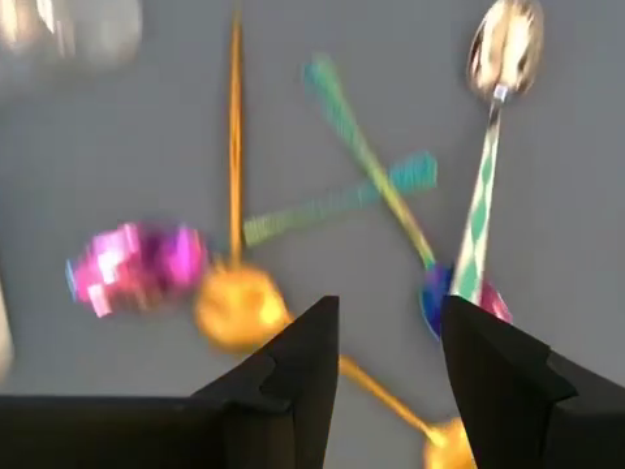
what depth is pixel 479,378 at
(Unit: centimetres) A rough figure will do. Answer in a sentence.
=> From the viewpoint of this photo, pixel 479,378 is 8 cm away.
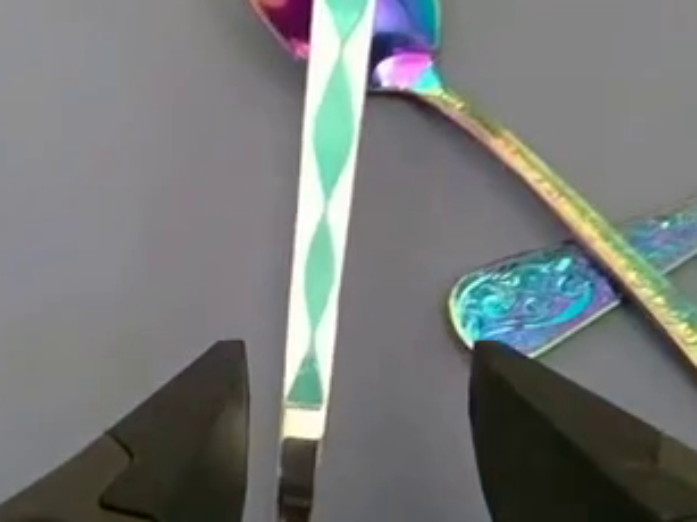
what depth is pixel 82,407 at
(Unit: centimetres) A rough figure will do. Answer in a sentence.
=> From the viewpoint of this photo, pixel 82,407 is 14 cm away.
